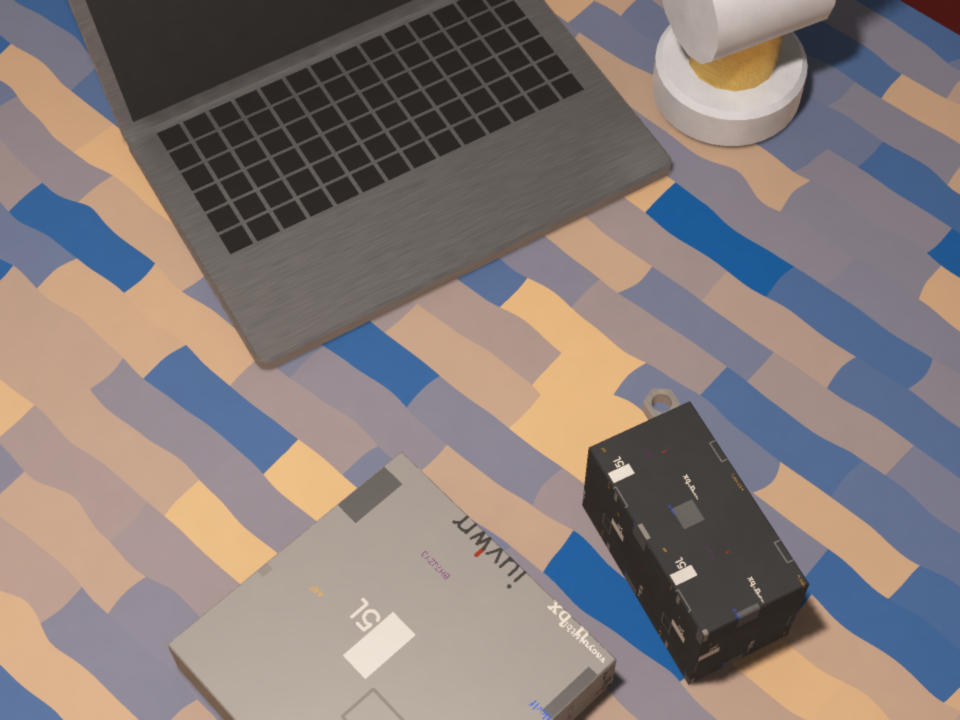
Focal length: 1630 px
Prompt: So how far away from us is the spot at pixel (857,4) in this picture (cm)? Number only.
Response: 115.0

Prompt: The nut at (659,397) and the box at (393,622): distance (cm)? Number only.
Response: 22.2

Prompt: Could you figure out which of the spot at pixel (383,532) and the laptop at (359,145) is farther away?
Response: laptop at (359,145)

Prompt: Let me know the depth of the box at (393,622). Report lengths in cm. Number only.
Response: 87.7

Prompt: distance camera the nut at (659,397)
Report lengths in cm. Number only.
Response: 98.4

Prompt: camera to the spot at pixel (39,672) distance pls
Report lengths in cm. Number only.
Response: 90.4

Prompt: i need the depth for the spot at pixel (300,366)
Report lengths in cm. Number only.
Response: 100.3

